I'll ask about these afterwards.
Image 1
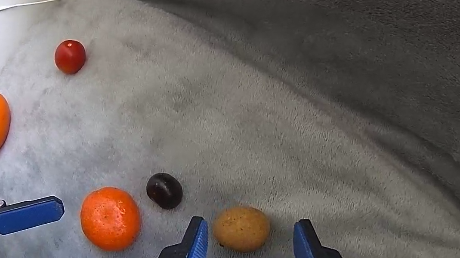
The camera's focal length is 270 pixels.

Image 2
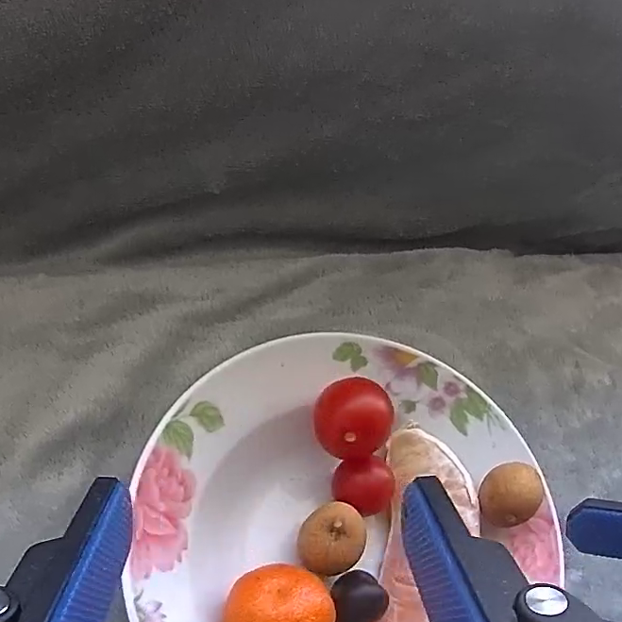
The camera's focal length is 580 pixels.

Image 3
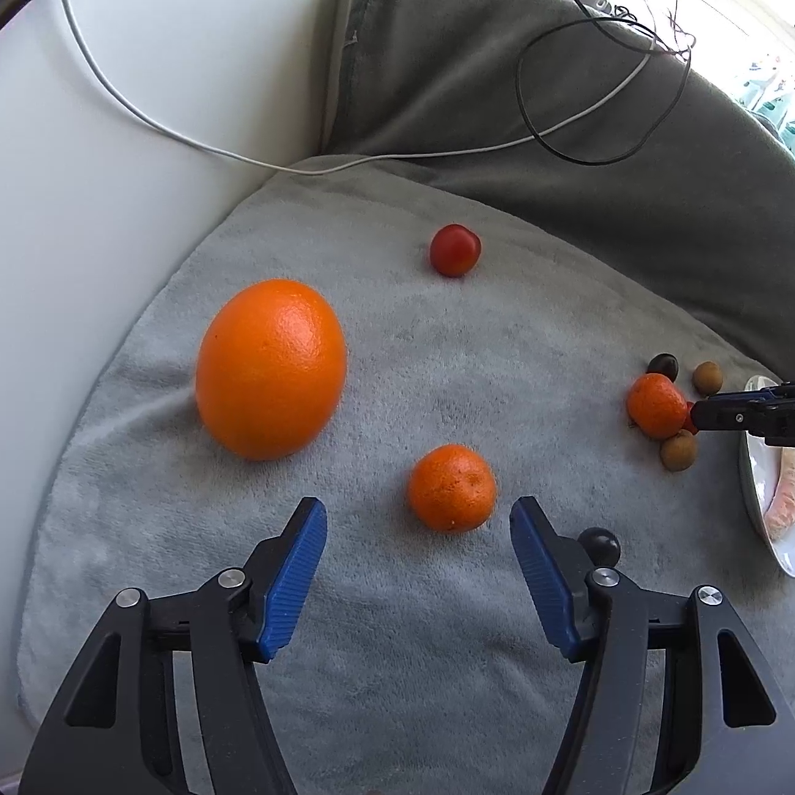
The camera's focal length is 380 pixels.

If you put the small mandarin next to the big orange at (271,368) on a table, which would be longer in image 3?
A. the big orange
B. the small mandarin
A.
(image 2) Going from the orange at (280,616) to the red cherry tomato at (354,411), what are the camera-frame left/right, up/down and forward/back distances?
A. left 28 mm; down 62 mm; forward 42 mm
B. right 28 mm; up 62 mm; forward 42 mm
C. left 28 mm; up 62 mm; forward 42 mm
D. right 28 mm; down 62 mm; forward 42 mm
B.
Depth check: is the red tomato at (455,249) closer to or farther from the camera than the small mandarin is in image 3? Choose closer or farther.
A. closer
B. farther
B.
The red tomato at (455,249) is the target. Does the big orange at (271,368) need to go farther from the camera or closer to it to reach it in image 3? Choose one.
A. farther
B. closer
A.
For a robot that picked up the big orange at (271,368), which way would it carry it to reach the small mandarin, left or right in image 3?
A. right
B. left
A.
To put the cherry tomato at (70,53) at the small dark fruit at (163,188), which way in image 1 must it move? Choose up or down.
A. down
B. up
A.
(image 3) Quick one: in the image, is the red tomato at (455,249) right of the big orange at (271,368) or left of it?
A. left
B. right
B.
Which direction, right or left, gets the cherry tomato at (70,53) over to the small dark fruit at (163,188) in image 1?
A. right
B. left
A.
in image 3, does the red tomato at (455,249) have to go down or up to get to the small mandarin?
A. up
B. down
B.
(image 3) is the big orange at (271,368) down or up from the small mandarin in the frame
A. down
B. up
B.
